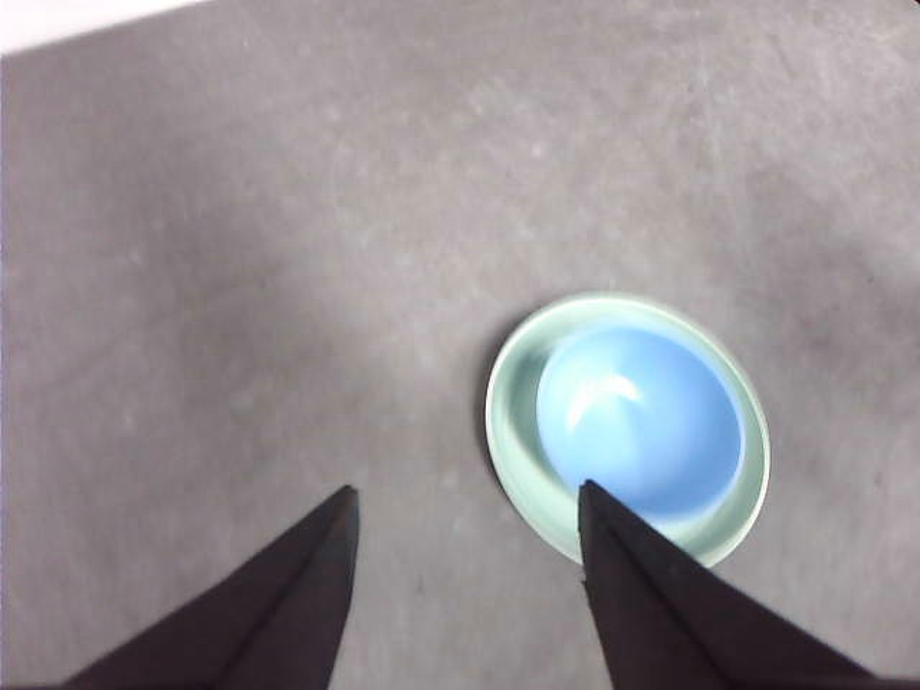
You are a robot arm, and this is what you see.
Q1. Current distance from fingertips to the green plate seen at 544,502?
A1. Approx. 32.0 cm

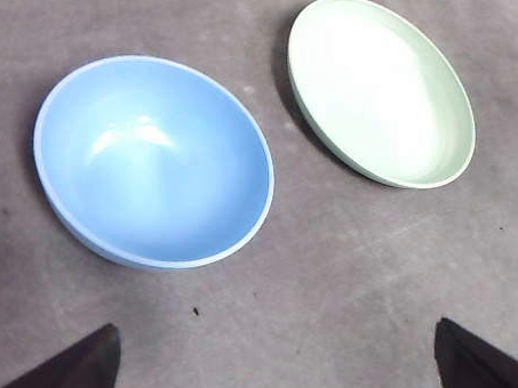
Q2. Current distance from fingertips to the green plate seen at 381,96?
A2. Approx. 40.3 cm

